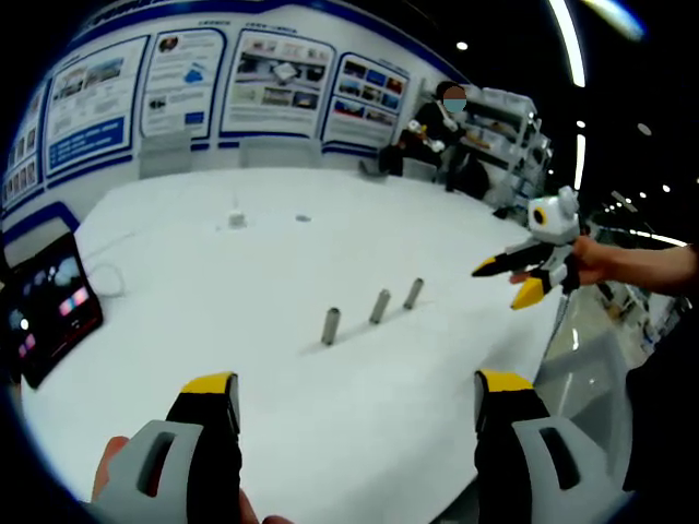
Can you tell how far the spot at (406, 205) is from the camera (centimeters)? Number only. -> 87.5
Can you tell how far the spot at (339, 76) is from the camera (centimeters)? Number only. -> 170.9
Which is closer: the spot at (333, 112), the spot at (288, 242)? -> spot at (288, 242)
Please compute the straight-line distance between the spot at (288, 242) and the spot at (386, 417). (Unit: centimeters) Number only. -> 36.1
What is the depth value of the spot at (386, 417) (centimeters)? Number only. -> 21.0
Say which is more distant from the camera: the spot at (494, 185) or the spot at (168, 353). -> spot at (494, 185)
